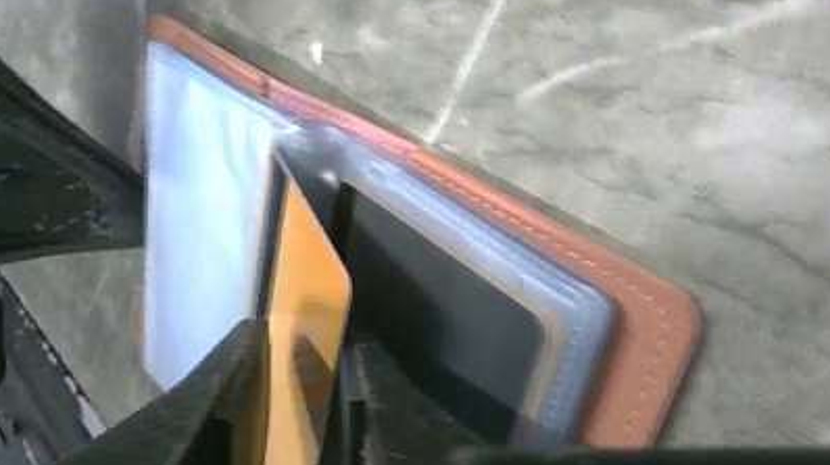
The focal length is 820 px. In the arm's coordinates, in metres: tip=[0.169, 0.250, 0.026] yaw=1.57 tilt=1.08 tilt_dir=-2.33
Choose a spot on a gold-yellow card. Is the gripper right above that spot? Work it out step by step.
Gold-yellow card: at (307, 284)
Where the gripper would land: (330, 328)
Offset right in the image ≈ -0.010 m
Offset up in the image ≈ 0.006 m
Image right, in the arm's axes = (cos(yaw), sin(yaw)) = (cos(1.57), sin(1.57)) = (0.001, 1.000)
Image up, in the arm's axes = (-sin(yaw), cos(yaw)) = (-1.000, 0.001)
Move = offset right × image right + offset up × image up = -0.010 × (0.001, 1.000) + 0.006 × (-1.000, 0.001) = (-0.006, -0.010) m
New position = tip + move = (0.169, 0.250) + (-0.006, -0.010) = (0.163, 0.240) m
Distance to move = √((-0.006)² + (-0.010)²) = 0.012 m
Lined up (within 0.02 m)? 0.012 < 0.02, so yes
